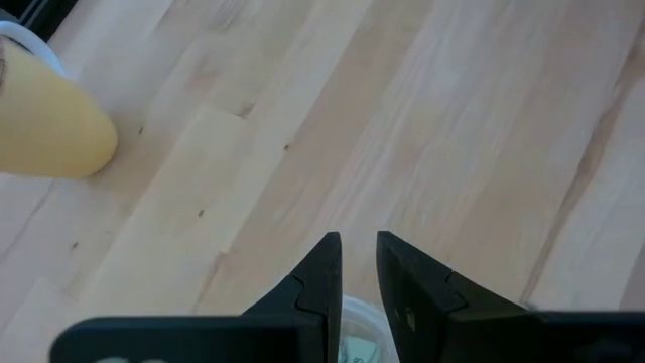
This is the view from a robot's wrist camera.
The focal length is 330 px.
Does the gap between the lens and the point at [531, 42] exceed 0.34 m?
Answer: no
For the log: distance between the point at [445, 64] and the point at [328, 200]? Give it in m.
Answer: ~0.14 m
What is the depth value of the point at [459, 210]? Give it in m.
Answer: ~0.22 m
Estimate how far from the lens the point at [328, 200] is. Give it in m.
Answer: ~0.24 m
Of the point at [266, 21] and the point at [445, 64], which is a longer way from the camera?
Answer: the point at [266, 21]
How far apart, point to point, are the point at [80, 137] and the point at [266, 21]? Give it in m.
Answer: ~0.18 m
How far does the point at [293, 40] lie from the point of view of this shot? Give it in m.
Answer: ~0.28 m
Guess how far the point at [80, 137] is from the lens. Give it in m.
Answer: ~0.25 m
